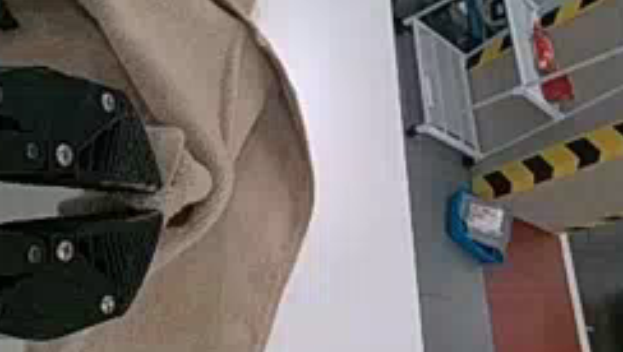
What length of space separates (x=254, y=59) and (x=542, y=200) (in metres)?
2.23

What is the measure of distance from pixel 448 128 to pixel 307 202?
1891 millimetres

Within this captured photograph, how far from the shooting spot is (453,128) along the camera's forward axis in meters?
2.30

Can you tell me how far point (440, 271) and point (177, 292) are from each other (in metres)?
1.74

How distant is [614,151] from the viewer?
2.00m

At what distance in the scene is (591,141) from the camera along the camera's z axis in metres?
2.04

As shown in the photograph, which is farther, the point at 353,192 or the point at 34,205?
the point at 353,192

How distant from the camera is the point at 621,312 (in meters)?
3.17

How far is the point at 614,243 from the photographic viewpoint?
3486 mm

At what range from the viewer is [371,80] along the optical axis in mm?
652

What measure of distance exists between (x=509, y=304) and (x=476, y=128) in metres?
0.78

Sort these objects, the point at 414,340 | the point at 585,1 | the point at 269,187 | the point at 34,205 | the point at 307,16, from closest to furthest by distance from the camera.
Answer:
1. the point at 34,205
2. the point at 269,187
3. the point at 414,340
4. the point at 307,16
5. the point at 585,1

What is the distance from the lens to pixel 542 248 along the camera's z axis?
2683 mm

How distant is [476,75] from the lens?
2.55 m

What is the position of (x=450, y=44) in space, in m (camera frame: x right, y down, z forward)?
(0.646, -0.606, 2.547)

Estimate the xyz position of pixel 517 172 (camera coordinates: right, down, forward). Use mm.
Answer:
(858, -16, 2259)

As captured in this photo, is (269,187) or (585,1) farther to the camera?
(585,1)

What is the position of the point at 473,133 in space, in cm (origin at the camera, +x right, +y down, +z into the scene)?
(71.3, -18.4, 239.8)

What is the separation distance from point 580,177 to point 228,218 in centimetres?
209.7

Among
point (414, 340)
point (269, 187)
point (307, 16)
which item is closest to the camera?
point (269, 187)

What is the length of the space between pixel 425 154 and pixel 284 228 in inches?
72.20

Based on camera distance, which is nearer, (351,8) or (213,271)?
(213,271)

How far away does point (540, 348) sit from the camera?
2339mm
